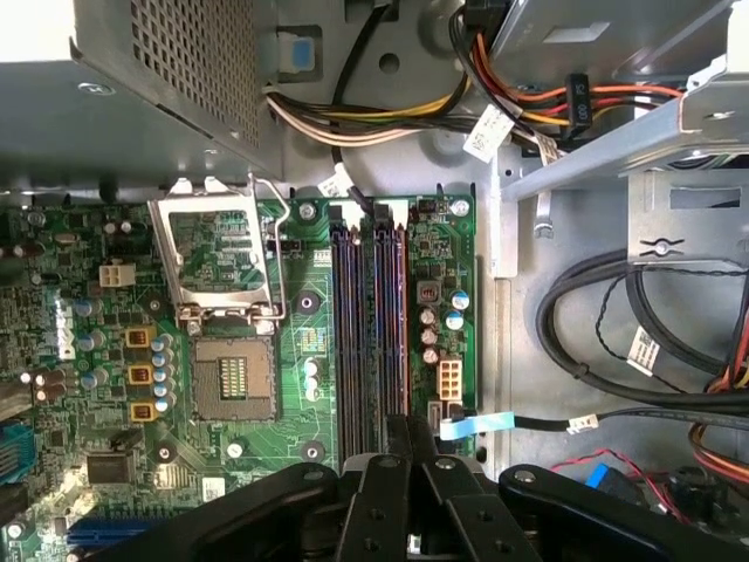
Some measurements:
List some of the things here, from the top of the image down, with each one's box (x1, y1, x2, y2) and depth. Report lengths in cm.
black cable: [331, 5, 390, 215]; 21.8 cm
black cable: [448, 6, 535, 135]; 16.5 cm
black cable connector: [565, 74, 593, 138]; 18.8 cm
metal drive bracket: [628, 170, 749, 267]; 17.3 cm
metal CPU socket bracket: [149, 174, 290, 336]; 22.0 cm
green computer motherboard: [0, 193, 476, 561]; 23.0 cm
black cable: [536, 263, 749, 413]; 22.0 cm
black cable: [626, 269, 726, 376]; 20.2 cm
black cable: [515, 407, 749, 432]; 20.4 cm

